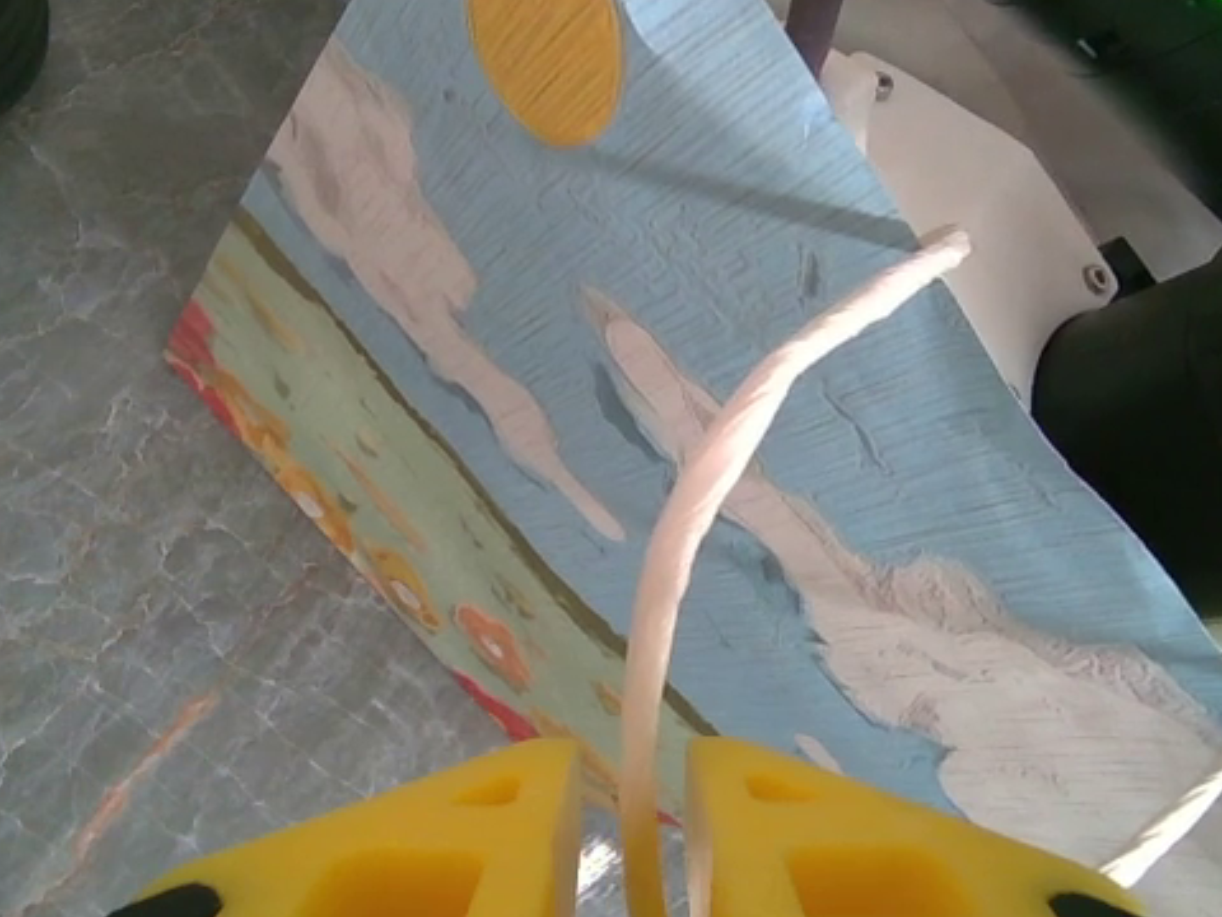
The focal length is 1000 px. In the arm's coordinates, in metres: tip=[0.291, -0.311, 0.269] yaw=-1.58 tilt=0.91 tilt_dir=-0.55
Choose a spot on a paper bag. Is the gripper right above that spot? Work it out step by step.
Paper bag: pixel (655, 284)
Spot straight below the gripper: (178, 737)
Error right in the image ~ 0.021 m
Error up in the image ~ 0.065 m
Image right, in the arm's axes = (cos(yaw), sin(yaw)) = (cos(-1.58), sin(-1.58)) = (-0.009, -1.000)
Image up, in the arm's axes = (-sin(yaw), cos(yaw)) = (1.000, -0.009)
Move = error right * image right + error up * image up = 0.021 * (-0.009, -1.000) + 0.065 * (1.000, -0.009) = (0.065, -0.022) m
Target = tip + move = (0.291, -0.311) + (0.065, -0.022) = (0.356, -0.333) m
Length of the move = sqrt(0.065**2 + (-0.022)**2) = 0.069 m
Lined up (within 0.02 m)? 0.069 >= 0.02, so no
